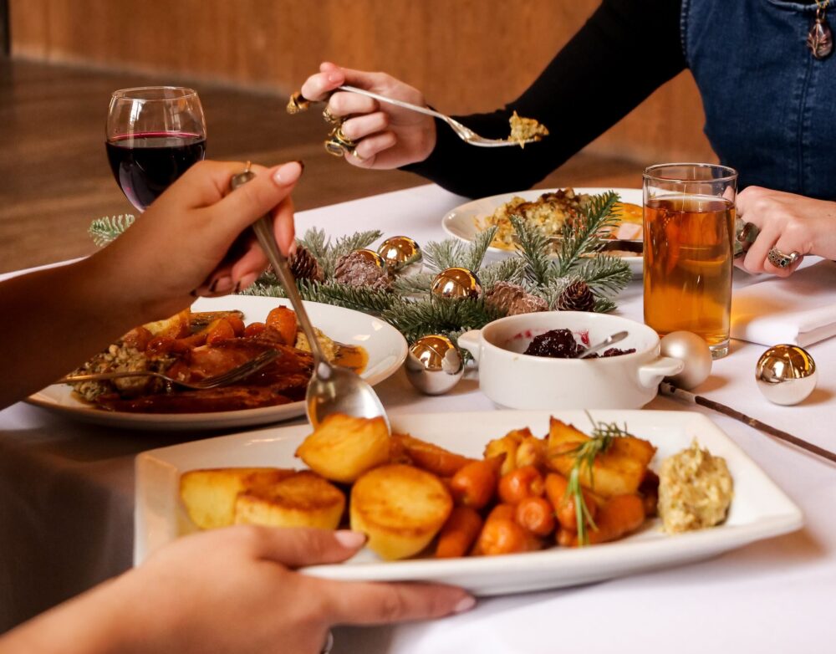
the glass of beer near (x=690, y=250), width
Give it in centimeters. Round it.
Probably around 6cm.
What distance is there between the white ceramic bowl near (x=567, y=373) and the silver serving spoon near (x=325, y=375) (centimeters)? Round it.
Around 15cm.
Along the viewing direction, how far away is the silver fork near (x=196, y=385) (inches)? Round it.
Around 42in.
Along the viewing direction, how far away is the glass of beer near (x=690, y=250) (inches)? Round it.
The camera is 46in from the glass of beer near (x=690, y=250).
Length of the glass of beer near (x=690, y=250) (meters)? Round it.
Best guess, 0.14m.
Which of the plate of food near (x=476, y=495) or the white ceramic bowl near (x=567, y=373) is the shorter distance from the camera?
The plate of food is in front.
